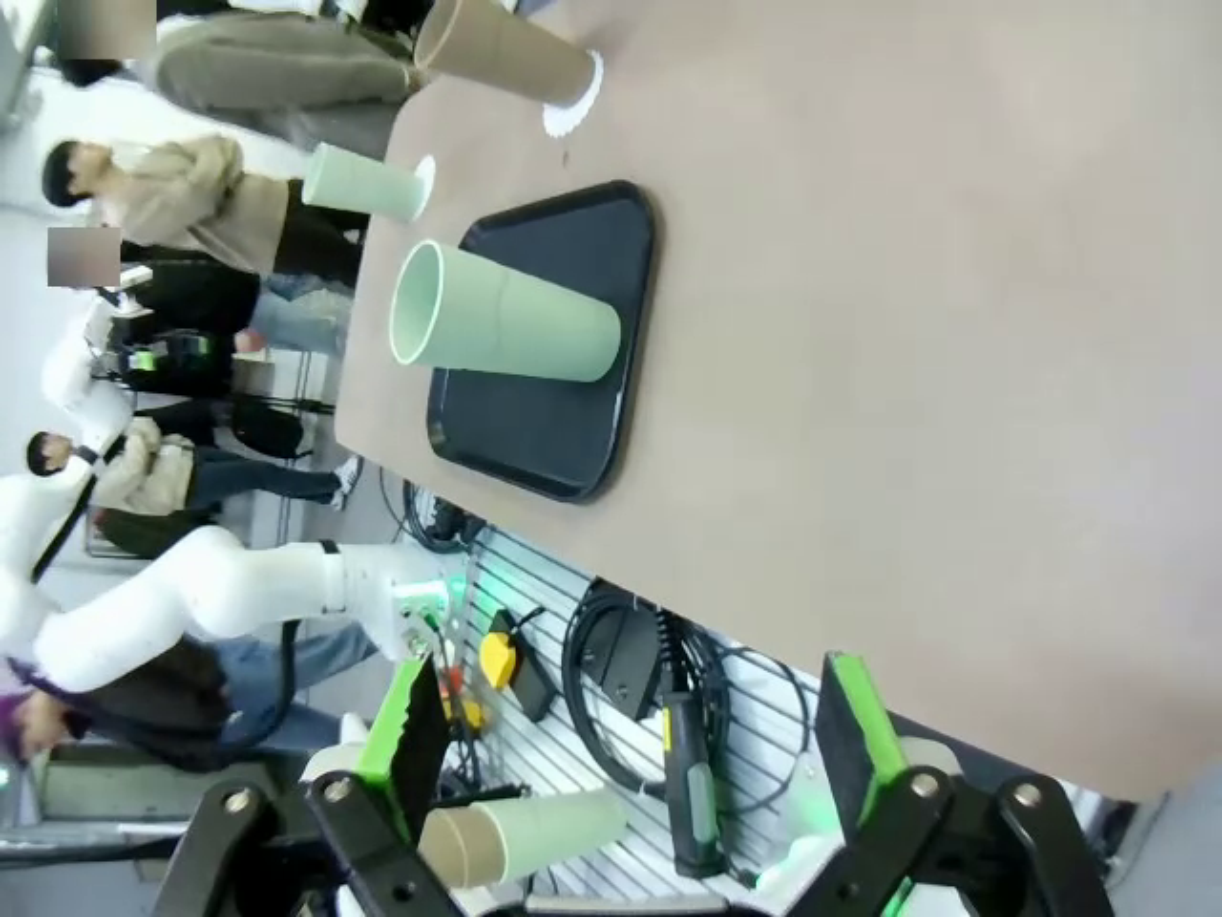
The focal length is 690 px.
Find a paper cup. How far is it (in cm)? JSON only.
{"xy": [464, 314], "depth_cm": 43.2}
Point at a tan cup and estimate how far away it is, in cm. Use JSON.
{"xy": [472, 39], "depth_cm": 50.4}
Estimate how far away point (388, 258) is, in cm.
96.3
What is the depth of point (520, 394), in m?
0.636
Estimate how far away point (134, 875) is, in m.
3.167
